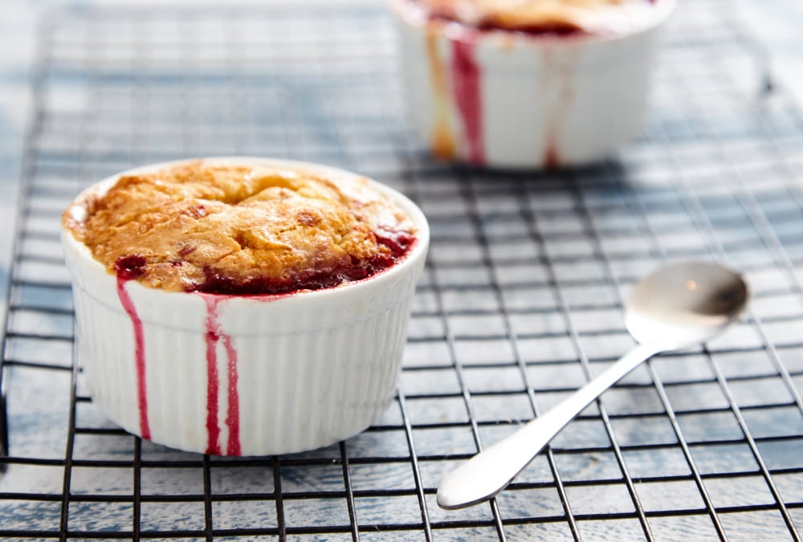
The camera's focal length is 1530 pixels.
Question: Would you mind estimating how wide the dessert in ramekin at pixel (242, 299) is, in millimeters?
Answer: 82 millimeters

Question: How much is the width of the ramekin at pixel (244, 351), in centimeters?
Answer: 7.9 centimeters

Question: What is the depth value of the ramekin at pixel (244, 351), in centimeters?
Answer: 36.3 centimeters

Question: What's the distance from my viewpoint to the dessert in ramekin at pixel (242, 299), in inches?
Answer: 14.0 inches

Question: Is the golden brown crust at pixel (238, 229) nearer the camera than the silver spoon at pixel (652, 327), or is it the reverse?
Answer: the golden brown crust

